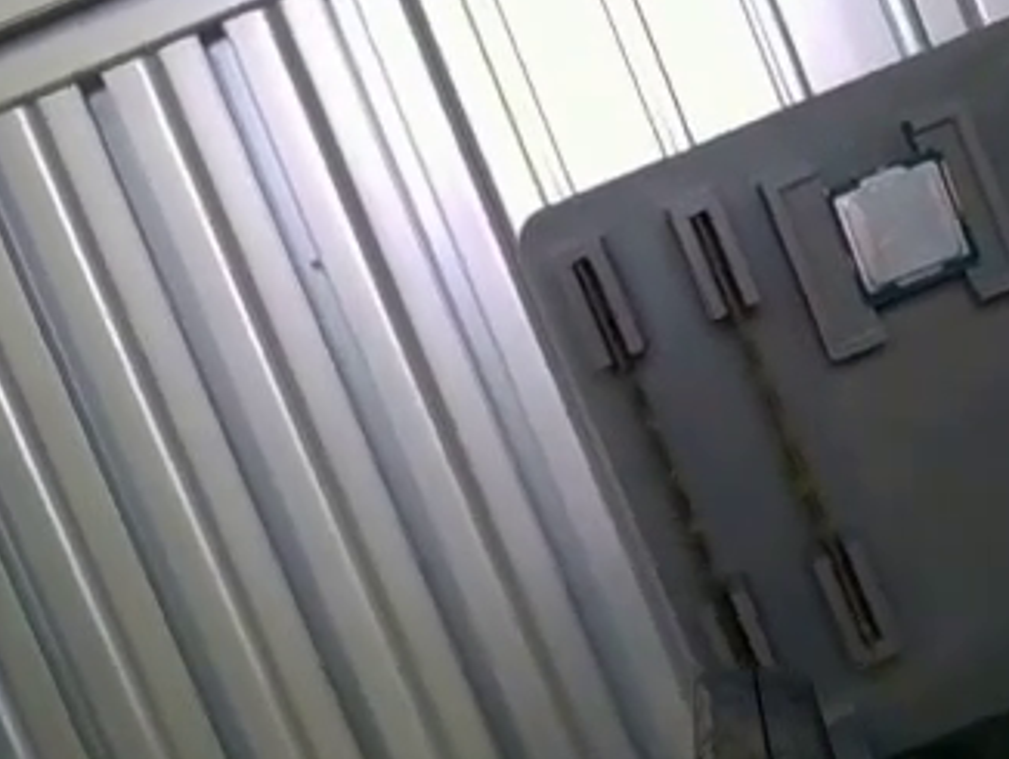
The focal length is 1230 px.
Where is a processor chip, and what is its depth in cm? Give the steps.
Location: (902, 227)
Edge pixels: (882, 172), (925, 285)
Size in the image = sqrt((925 - 882)**2 + (285 - 172)**2) = 121 px
Actual size ~ 3.5 cm
Depth = focal length * actual size / size in the image = 1230 * 3.5 / 121 = 35.6 cm
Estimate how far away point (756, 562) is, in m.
0.371
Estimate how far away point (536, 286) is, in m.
0.368
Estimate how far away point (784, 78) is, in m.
0.372
